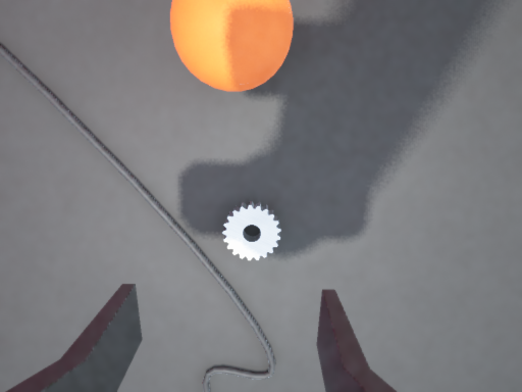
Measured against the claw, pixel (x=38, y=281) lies left.
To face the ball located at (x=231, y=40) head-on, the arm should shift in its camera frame up.
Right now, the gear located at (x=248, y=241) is 12.6 cm from the gripper tips.
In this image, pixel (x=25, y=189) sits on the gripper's left.
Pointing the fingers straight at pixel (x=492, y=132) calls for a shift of 16.7 cm to the right and 3.9 cm up.
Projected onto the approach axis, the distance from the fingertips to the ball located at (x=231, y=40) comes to 8.2 cm.
